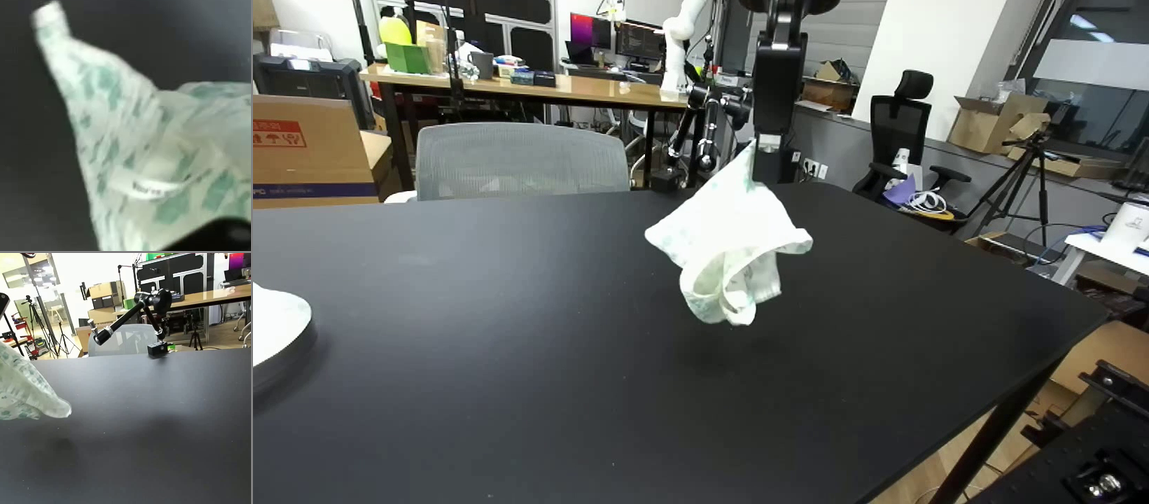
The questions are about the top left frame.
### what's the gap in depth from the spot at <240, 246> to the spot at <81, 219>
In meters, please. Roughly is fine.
0.28m

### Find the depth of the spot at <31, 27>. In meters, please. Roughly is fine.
0.36m

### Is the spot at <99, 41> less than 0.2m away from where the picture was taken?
no

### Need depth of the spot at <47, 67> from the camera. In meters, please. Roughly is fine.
0.37m

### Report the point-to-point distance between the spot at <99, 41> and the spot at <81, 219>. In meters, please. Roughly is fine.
0.11m

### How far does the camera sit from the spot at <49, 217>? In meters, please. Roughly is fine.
0.39m

